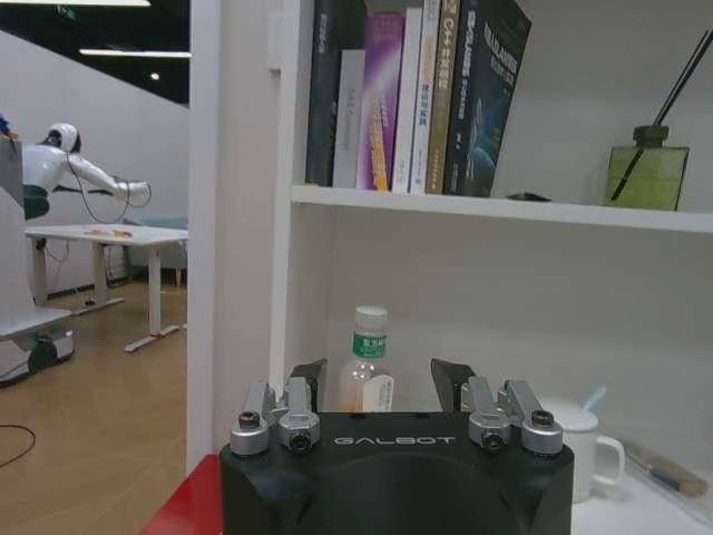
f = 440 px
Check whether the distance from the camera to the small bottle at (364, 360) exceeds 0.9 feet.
Yes
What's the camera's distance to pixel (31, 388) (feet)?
7.6
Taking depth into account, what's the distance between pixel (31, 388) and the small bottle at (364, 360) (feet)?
8.4
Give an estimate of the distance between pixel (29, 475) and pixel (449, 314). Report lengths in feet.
5.9
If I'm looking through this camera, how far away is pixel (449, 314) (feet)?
2.4
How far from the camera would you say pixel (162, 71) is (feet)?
15.9
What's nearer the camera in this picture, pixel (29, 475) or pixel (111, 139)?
pixel (29, 475)
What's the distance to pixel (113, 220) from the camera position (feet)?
12.9
